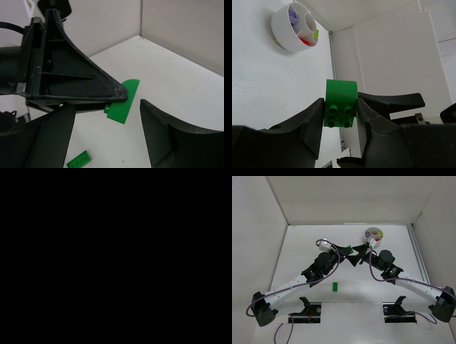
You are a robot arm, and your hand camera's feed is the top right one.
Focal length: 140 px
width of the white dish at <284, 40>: 14.1 cm
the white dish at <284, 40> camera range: 43.0 cm
